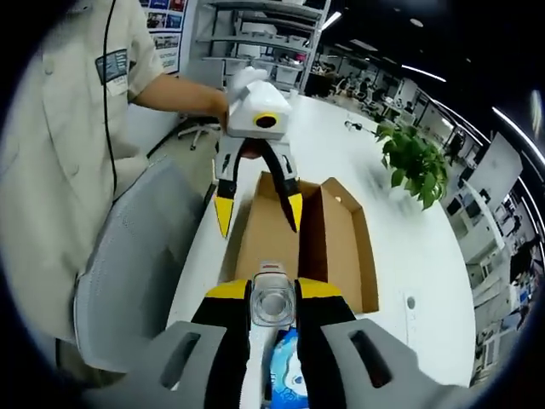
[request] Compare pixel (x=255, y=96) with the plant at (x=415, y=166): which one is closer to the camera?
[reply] pixel (x=255, y=96)
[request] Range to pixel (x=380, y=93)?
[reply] roughly 442.5 centimeters
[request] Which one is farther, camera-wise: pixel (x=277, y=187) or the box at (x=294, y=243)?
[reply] the box at (x=294, y=243)
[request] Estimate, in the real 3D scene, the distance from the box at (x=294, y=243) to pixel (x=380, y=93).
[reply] roughly 651.0 centimeters
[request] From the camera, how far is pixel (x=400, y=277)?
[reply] roughly 39.2 centimeters
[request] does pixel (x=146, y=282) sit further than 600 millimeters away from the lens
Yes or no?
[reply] no
